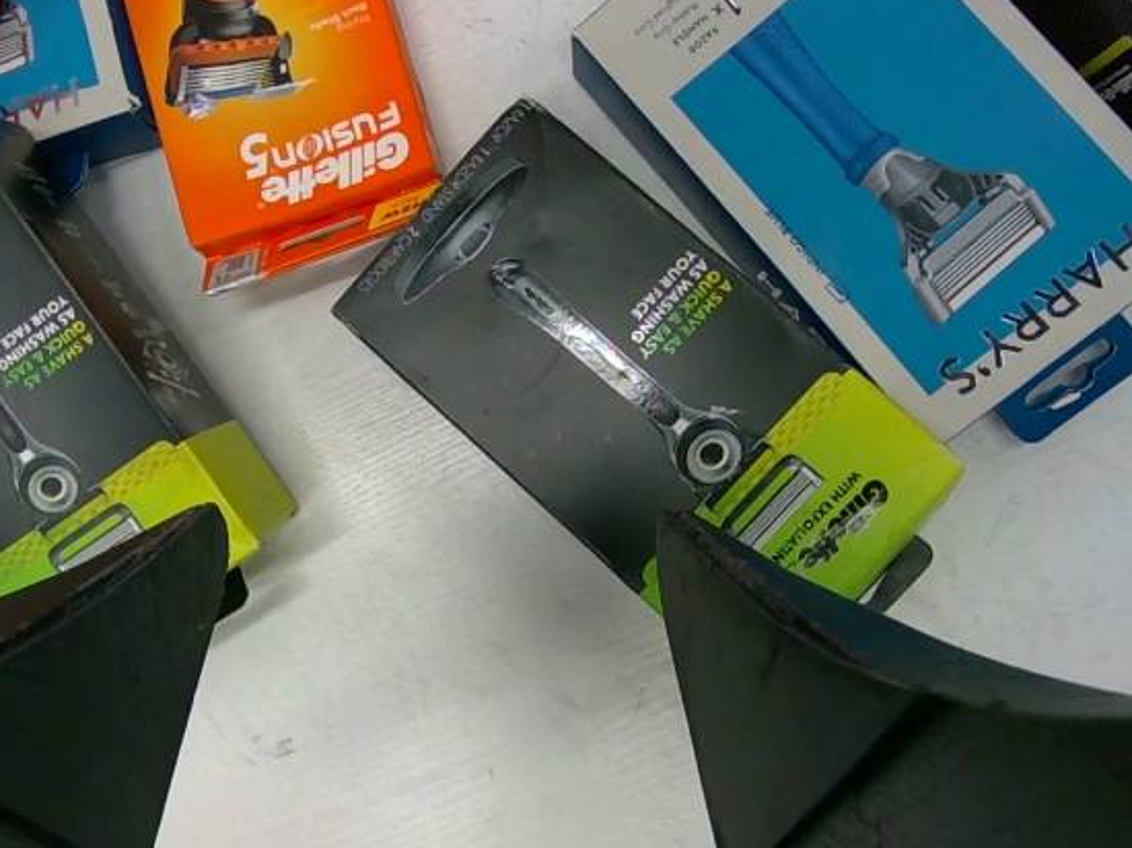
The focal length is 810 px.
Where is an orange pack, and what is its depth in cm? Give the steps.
Pixel: (291, 110)
Edges: (154, 111), (402, 43)
Size in pixels = √((402 - 154)² + (111 - 43)²) = 257 px
Actual size ≈ 10.0 cm
Depth = focal length × actual size / size in pixels = 810 × 10.0 / 257 = 31.5 cm
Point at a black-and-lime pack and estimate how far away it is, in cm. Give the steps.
Pixel: (632, 379)
Edges: (426, 204), (870, 587)
Size in pixels = √((870 - 426)² + (587 - 204)²) = 586 px
Actual size ≈ 18.5 cm
Depth = focal length × actual size / size in pixels = 810 × 18.5 / 586 = 25.6 cm
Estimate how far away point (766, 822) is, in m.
0.10
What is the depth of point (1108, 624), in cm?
28.4
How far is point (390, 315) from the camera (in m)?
0.27
